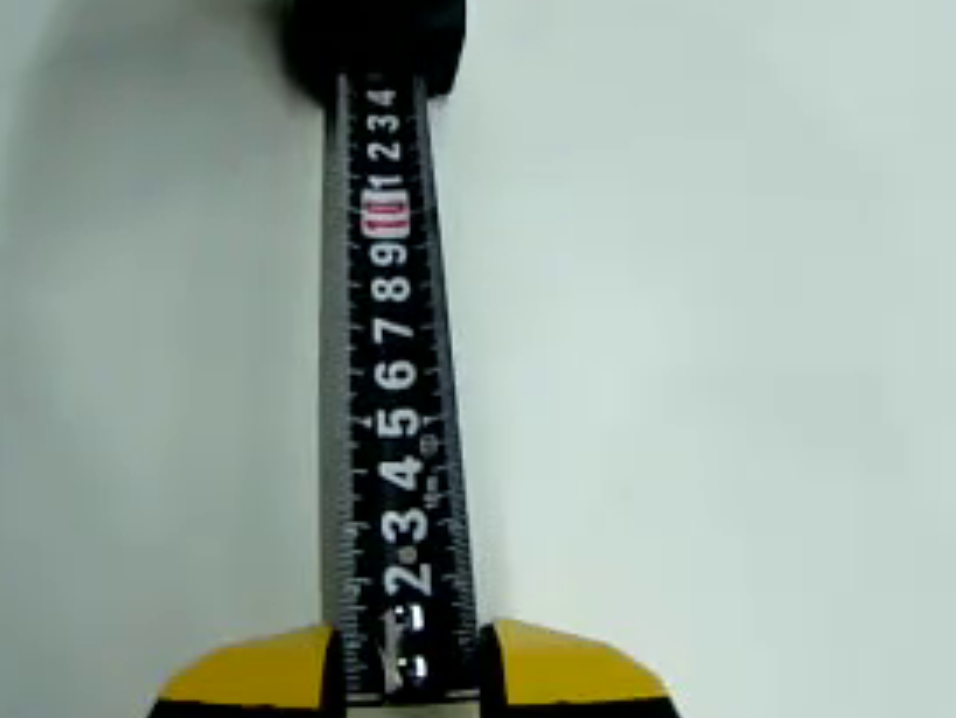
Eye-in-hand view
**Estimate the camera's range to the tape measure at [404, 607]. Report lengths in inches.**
4.6 in

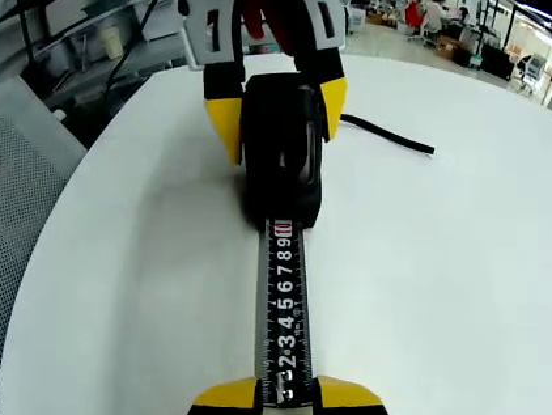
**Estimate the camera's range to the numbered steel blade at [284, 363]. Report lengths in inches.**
4.7 in

